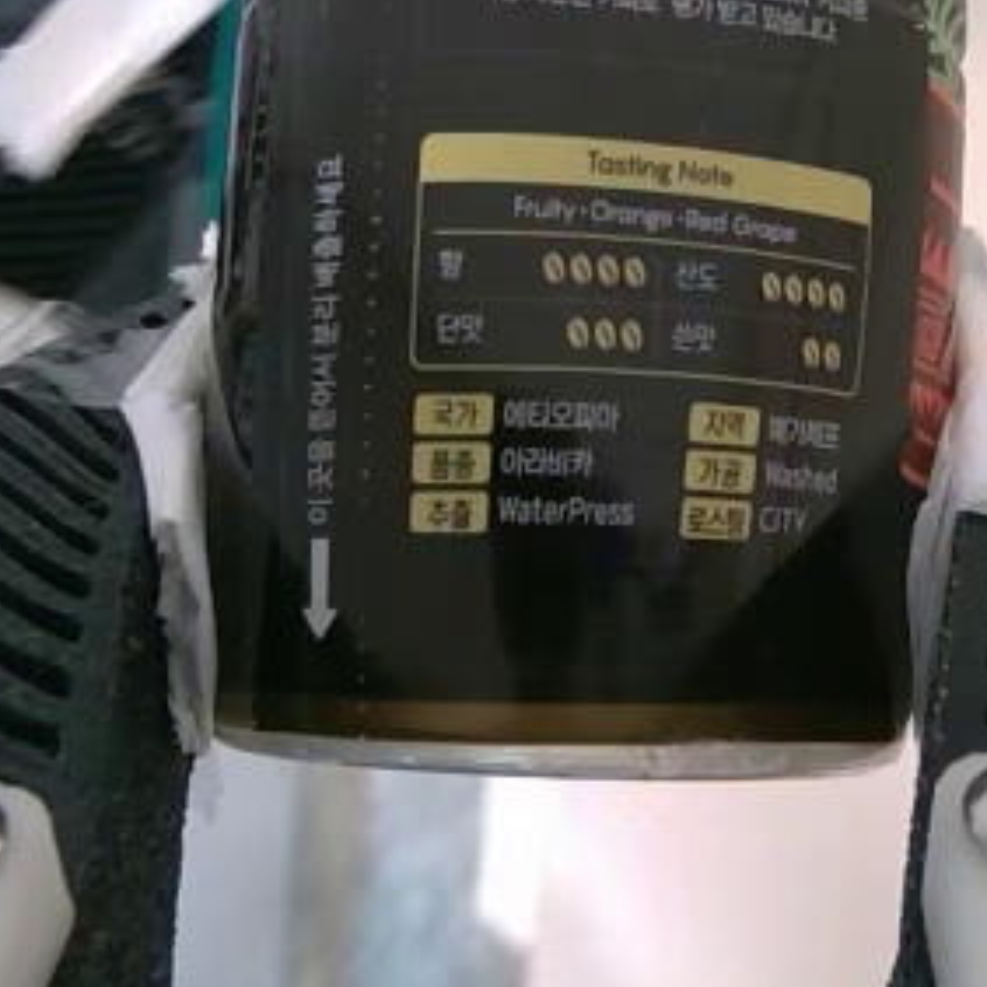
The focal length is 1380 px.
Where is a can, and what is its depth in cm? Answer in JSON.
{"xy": [582, 295], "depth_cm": 9.1}
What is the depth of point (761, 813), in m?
0.408
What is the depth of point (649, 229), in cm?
9.2
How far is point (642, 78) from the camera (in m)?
0.094
